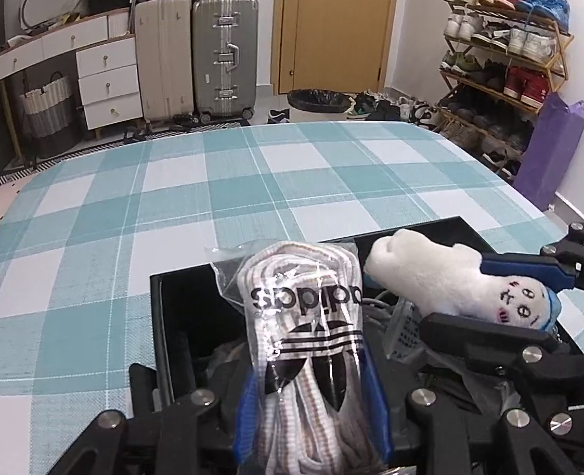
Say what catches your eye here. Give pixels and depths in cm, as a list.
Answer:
- teal-and-white checked cloth [263,189]: 32.8 cm
- black open-topped rectangular box [183,324]: 14.4 cm

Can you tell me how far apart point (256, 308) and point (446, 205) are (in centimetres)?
29.2

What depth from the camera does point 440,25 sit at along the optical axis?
1.61 meters

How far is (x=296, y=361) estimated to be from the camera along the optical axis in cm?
9.7

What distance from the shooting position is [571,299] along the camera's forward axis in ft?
0.71

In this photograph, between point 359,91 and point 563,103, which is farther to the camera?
point 359,91

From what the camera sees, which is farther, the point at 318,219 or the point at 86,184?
the point at 86,184

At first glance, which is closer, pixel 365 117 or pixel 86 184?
pixel 86 184

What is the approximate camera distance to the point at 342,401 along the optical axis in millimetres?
95

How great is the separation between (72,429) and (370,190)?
34.0cm

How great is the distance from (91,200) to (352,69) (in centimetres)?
235.4

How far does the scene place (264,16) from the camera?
1773 mm

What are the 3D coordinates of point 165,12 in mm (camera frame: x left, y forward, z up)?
(652, 1221, 1130)

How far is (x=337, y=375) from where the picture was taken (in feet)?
0.33

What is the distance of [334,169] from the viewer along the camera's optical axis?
370 millimetres

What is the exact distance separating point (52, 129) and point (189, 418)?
197.0 cm

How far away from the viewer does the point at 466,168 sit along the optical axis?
0.41 m

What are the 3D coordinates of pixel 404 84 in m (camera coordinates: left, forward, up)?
(-0.841, 2.151, 1.194)
